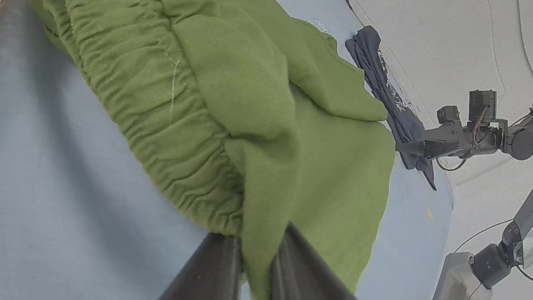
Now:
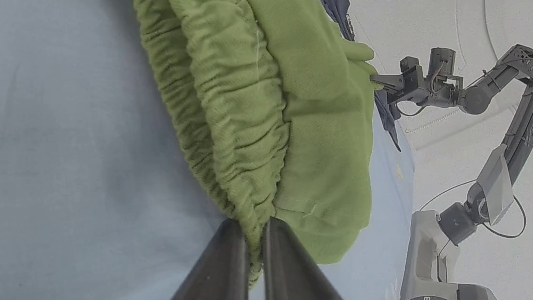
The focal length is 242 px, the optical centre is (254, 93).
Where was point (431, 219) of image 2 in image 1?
[465, 262]
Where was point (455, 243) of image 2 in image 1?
[487, 286]
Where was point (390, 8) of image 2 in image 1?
[424, 38]
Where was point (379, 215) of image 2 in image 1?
[395, 264]
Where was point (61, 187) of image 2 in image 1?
[103, 247]
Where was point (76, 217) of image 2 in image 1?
[113, 267]
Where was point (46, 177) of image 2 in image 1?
[94, 241]
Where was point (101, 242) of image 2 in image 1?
[128, 284]
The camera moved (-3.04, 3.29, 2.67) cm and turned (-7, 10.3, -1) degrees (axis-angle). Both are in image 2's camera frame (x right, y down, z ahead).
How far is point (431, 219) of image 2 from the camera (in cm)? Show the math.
Match in image 1: (465, 262)
Lens distortion: too large to triangulate
Estimated depth ≈ 43.4 cm
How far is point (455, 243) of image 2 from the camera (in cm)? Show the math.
Match in image 1: (487, 286)
Lens distortion: too large to triangulate
Estimated depth ≈ 36.6 cm
